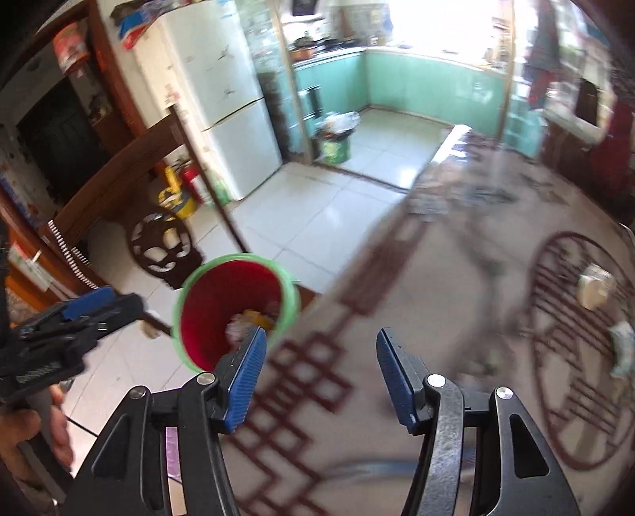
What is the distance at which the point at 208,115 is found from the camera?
1.13m

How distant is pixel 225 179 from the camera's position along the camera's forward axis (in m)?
1.54

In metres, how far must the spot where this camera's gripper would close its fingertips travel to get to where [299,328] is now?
0.16

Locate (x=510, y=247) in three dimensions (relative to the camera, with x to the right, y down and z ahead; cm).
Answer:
(29.1, -3.1, 28.6)

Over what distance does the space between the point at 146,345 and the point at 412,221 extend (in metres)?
1.50

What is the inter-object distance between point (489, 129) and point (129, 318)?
2.85m

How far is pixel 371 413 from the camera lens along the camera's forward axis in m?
0.21

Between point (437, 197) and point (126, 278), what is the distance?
206.5 cm

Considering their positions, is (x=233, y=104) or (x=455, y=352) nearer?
(x=455, y=352)

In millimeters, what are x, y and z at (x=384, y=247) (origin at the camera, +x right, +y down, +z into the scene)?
(90, -29, 323)

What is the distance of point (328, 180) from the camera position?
65.02 inches

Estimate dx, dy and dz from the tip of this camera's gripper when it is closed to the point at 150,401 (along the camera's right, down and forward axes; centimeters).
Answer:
(-6.0, 1.0, -6.8)

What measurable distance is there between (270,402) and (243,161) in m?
1.63

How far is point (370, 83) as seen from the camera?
2135 millimetres

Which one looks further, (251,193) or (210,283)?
(251,193)

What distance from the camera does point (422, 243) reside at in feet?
1.04

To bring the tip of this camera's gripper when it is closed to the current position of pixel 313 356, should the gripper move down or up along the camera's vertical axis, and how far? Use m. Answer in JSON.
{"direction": "down", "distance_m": 0.060}

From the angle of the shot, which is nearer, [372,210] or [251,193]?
[372,210]

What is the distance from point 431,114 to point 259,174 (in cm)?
194.0

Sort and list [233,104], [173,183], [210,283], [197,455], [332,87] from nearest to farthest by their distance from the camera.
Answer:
[197,455]
[210,283]
[233,104]
[173,183]
[332,87]

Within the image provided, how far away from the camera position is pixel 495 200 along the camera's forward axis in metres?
0.34

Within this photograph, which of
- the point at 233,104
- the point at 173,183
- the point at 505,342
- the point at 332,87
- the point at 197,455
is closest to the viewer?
the point at 197,455

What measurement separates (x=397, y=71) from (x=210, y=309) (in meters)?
2.76

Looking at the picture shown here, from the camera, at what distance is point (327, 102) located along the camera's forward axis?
1.89 metres

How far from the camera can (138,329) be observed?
47.44 inches

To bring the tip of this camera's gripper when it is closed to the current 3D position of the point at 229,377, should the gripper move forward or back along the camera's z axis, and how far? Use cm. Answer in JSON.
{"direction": "back", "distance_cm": 5.2}

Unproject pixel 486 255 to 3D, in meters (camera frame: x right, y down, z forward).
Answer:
(0.240, -0.019, 0.288)
